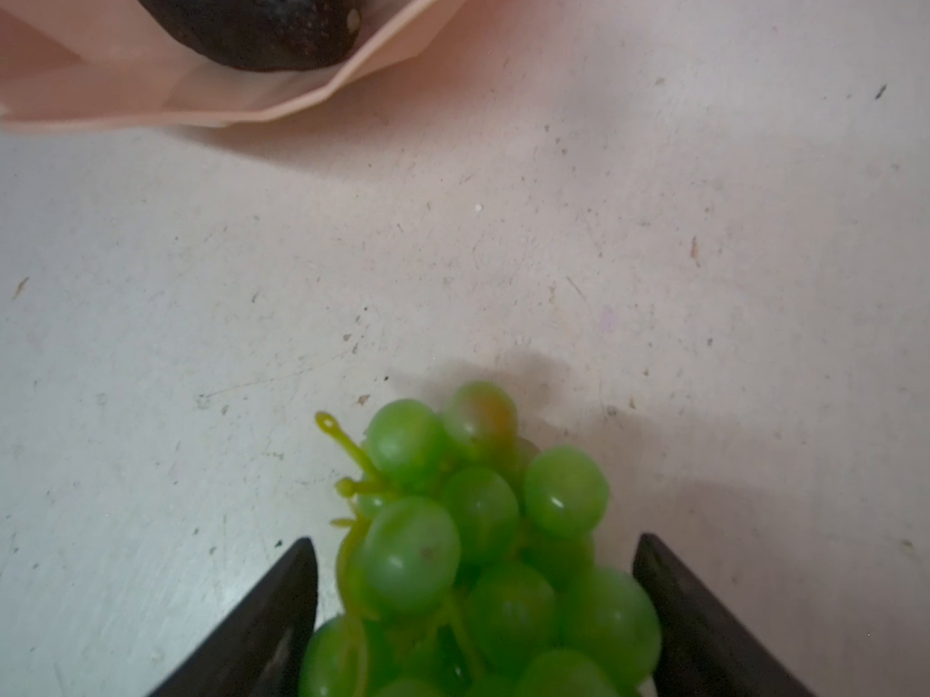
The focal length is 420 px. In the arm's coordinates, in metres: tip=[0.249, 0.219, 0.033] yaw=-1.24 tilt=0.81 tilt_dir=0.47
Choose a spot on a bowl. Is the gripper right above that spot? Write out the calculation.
Bowl: at (22, 24)
Where the gripper would land: (480, 540)
Gap right in the image ≈ -0.154 m
Gap up in the image ≈ 0.158 m
Image right, in the arm's axes = (cos(yaw), sin(yaw)) = (cos(-1.24), sin(-1.24)) = (0.325, -0.946)
Image up, in the arm's axes = (-sin(yaw), cos(yaw)) = (0.946, 0.325)
Move = gap right × image right + gap up × image up = -0.154 × (0.325, -0.946) + 0.158 × (0.946, 0.325) = (0.099, 0.197) m
New position = tip + move = (0.249, 0.219) + (0.099, 0.197) = (0.348, 0.416) m
Length of the move = √(0.099² + 0.197²) = 0.220 m
Lined up (within 0.02 m)? 0.220 ≥ 0.02, so no
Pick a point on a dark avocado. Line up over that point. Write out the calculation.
Dark avocado: at (260, 5)
Where the gripper would land: (480, 540)
Gap right in the image ≈ -0.062 m
Gap up in the image ≈ 0.147 m
Image right, in the arm's axes = (cos(yaw), sin(yaw)) = (cos(-1.24), sin(-1.24)) = (0.325, -0.946)
Image up, in the arm's axes = (-sin(yaw), cos(yaw)) = (0.946, 0.325)
Move = gap right × image right + gap up × image up = -0.062 × (0.325, -0.946) + 0.147 × (0.946, 0.325) = (0.119, 0.106) m
New position = tip + move = (0.249, 0.219) + (0.119, 0.106) = (0.368, 0.325) m
Length of the move = √(0.119² + 0.106²) = 0.159 m
Lined up before the move (within 0.02 m)? 0.159 ≥ 0.02, so no
